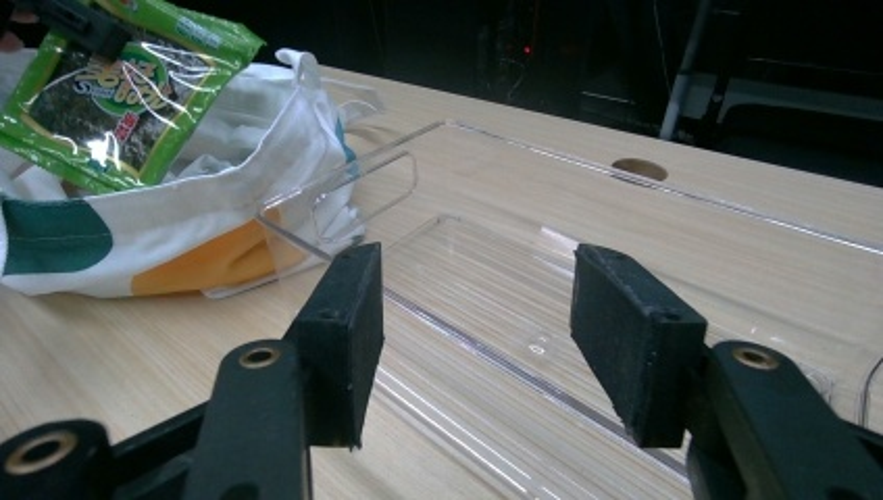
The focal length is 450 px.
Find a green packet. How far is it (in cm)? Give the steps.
Pixel: (98, 119)
Opposite edges: (44, 39), (192, 128)
Apparent size = √((192 - 44)² + (128 - 39)²) = 173 px
Real size ≈ 11.9 cm
Distance from the camera = focal length × real size / apparent size = 450 × 11.9 / 173 = 31.0 cm
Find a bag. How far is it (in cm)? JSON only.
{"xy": [167, 238], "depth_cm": 23.7}
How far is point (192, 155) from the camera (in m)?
0.40
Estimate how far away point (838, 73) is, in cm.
111.5
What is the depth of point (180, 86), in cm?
30.1
